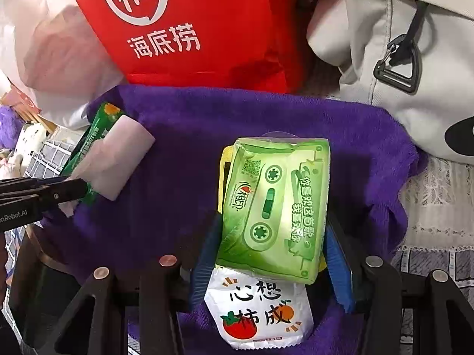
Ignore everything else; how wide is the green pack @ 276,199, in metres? 0.049
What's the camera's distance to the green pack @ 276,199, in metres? 0.109
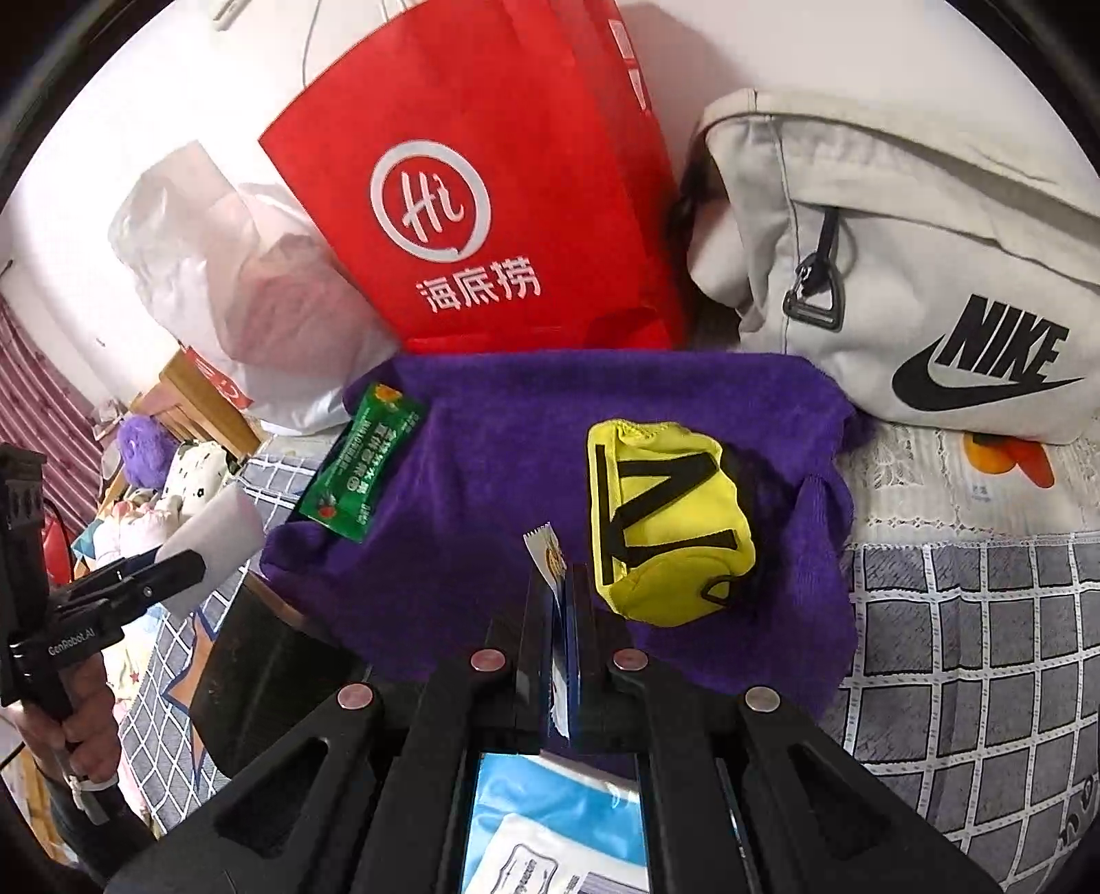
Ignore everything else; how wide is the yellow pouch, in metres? 0.074
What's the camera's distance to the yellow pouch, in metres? 0.189
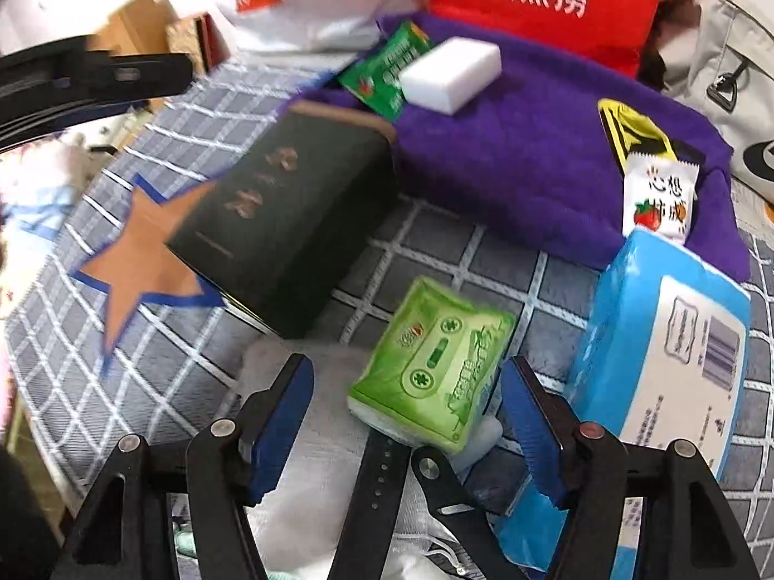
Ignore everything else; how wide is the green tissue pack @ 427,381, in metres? 0.052
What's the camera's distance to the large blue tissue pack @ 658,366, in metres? 0.107
